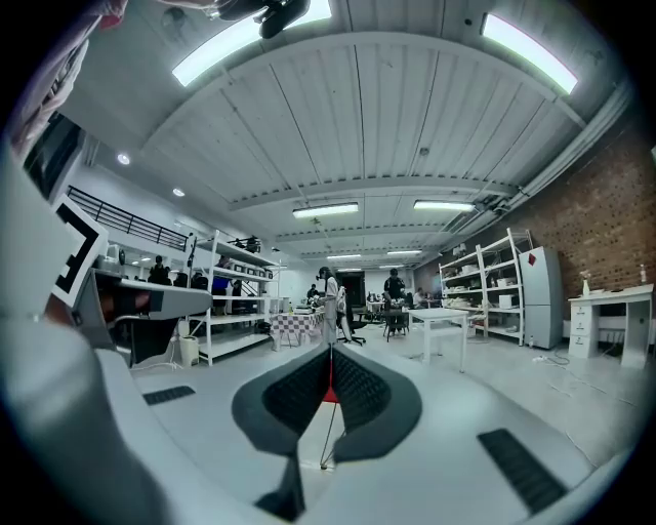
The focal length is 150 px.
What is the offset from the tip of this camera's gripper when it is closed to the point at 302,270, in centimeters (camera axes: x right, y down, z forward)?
(-109.2, 24.9, 601.0)

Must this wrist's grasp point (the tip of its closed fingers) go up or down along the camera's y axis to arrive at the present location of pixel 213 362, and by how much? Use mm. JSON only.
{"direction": "down", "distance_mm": 1575}

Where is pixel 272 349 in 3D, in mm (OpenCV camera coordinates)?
(-1247, 1860, 2939)

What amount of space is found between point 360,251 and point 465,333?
15.209ft

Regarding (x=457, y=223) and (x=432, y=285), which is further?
(x=432, y=285)

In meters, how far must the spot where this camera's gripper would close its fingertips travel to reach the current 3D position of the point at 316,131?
2.323

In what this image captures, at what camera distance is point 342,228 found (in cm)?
455.8

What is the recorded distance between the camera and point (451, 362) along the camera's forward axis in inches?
72.39

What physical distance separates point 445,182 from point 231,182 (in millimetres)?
3927

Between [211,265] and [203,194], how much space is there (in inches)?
65.62

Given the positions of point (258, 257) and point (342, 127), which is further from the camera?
point (258, 257)

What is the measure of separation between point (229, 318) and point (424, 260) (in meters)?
6.674

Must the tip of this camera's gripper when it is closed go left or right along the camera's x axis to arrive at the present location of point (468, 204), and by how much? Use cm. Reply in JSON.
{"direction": "right", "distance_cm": 269.3}

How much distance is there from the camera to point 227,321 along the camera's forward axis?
7.180 feet

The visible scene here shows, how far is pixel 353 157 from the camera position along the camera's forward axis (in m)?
2.064

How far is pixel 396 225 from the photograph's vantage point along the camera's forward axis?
14.036ft

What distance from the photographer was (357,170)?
2.332 metres

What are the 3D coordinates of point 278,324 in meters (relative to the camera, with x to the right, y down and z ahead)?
(-0.858, 1.024, 2.372)

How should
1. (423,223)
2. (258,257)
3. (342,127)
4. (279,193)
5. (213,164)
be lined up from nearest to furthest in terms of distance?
1. (342,127)
2. (213,164)
3. (279,193)
4. (258,257)
5. (423,223)

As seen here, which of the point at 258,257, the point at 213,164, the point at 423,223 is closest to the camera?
the point at 213,164

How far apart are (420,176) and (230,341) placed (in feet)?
15.875

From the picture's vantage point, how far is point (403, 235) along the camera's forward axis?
485.2 centimetres

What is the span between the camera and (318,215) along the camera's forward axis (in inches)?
150.09

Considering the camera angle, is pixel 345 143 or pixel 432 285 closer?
pixel 345 143

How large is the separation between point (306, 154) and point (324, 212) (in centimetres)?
113.3

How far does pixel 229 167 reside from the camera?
6.722 feet

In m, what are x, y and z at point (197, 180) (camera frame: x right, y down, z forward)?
(-2.500, -1.540, 2.153)
